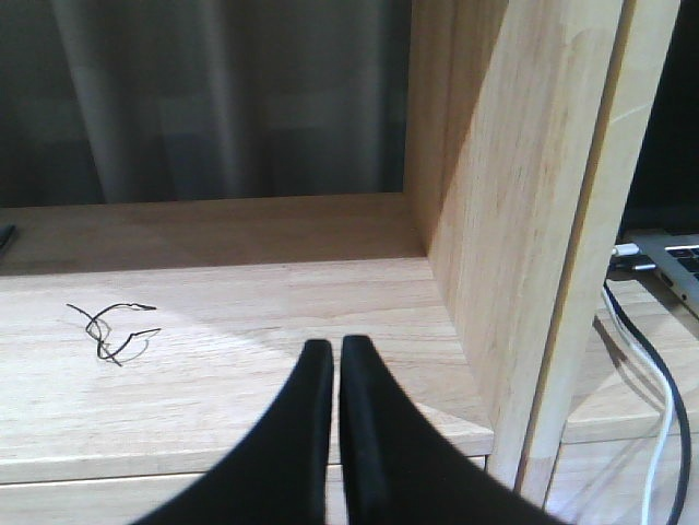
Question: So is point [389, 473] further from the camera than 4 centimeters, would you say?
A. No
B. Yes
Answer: B.

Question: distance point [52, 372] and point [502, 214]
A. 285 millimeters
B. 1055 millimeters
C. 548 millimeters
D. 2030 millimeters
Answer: A.

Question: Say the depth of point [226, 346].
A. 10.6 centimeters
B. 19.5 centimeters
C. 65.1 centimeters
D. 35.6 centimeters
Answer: D.

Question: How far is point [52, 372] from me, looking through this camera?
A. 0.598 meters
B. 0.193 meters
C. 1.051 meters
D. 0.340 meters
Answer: D.

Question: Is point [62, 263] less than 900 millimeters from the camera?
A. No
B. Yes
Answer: B.

